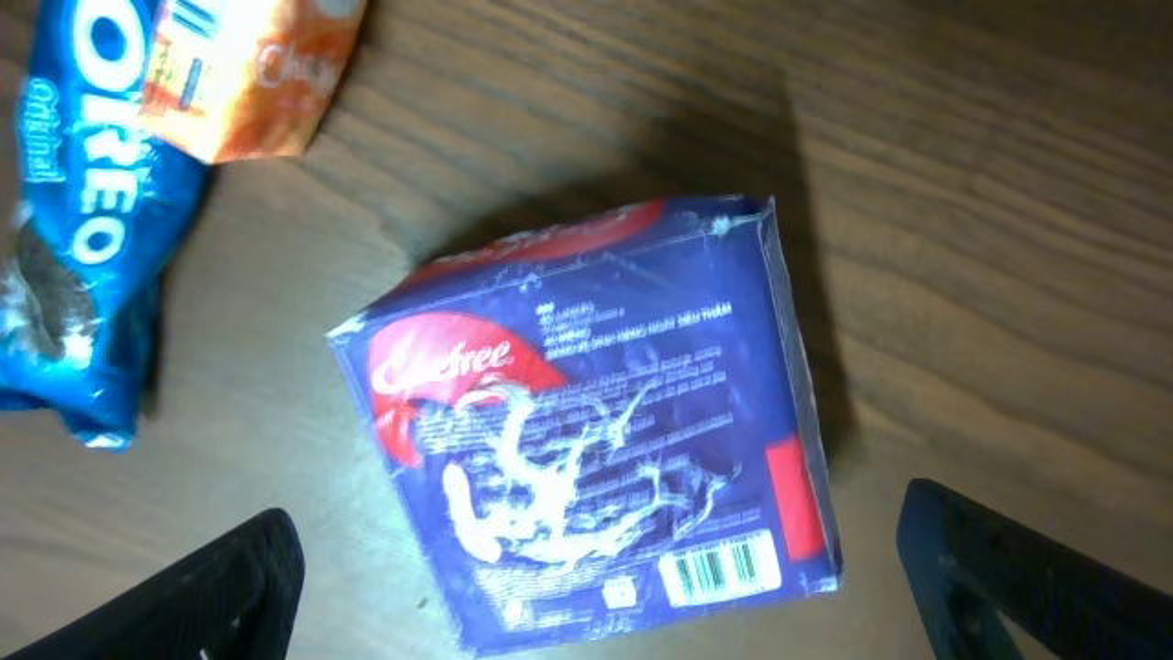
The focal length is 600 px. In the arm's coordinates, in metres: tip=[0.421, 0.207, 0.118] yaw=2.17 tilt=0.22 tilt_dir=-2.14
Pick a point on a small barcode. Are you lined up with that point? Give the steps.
Small barcode: pixel (723, 571)
Going straight down, the gripper lands at: (603, 406)
Offset right in the image ≈ 0.035 m
Offset up in the image ≈ -0.050 m
Image right, in the arm's axes = (cos(yaw), sin(yaw)) = (cos(2.17), sin(2.17)) = (-0.564, 0.826)
Image up, in the arm's axes = (-sin(yaw), cos(yaw)) = (-0.826, -0.564)
Move = offset right × image right + offset up × image up = 0.035 × (-0.564, 0.826) + (-0.050) × (-0.826, -0.564) = (0.022, 0.057) m
Target = tip + move = (0.421, 0.207) + (0.022, 0.057) = (0.443, 0.264) m
Distance to move = √(0.022² + 0.057²) = 0.061 m
Lined up (within 0.02 m)? 0.061 ≥ 0.02, so no
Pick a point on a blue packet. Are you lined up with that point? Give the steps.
Blue packet: pixel (112, 186)
Going straight down, the gripper lands at: (603, 406)
Offset right in the image ≈ -0.160 m
Offset up in the image ≈ 0.056 m
Image right, in the arm's axes = (cos(yaw), sin(yaw)) = (cos(2.17), sin(2.17)) = (-0.564, 0.826)
Image up, in the arm's axes = (-sin(yaw), cos(yaw)) = (-0.826, -0.564)
Move = offset right × image right + offset up × image up = -0.160 × (-0.564, 0.826) + 0.056 × (-0.826, -0.564) = (0.044, -0.164) m
Target = tip + move = (0.421, 0.207) + (0.044, -0.164) = (0.465, 0.043) m
Distance to move = √(0.044² + (-0.164)²) = 0.170 m
Lined up (within 0.02 m)? 0.170 ≥ 0.02, so no
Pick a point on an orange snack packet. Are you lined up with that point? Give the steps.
Orange snack packet: pixel (250, 55)
Going straight down, the gripper lands at: (603, 406)
Offset right in the image ≈ -0.092 m
Offset up in the image ≈ 0.088 m
Image right, in the arm's axes = (cos(yaw), sin(yaw)) = (cos(2.17), sin(2.17)) = (-0.564, 0.826)
Image up, in the arm's axes = (-sin(yaw), cos(yaw)) = (-0.826, -0.564)
Move = offset right × image right + offset up × image up = -0.092 × (-0.564, 0.826) + 0.088 × (-0.826, -0.564) = (-0.021, -0.126) m
Target = tip + move = (0.421, 0.207) + (-0.021, -0.126) = (0.400, 0.081) m
Distance to move = √((-0.021)² + (-0.126)²) = 0.128 m
Lined up (within 0.02 m)? 0.128 ≥ 0.02, so no
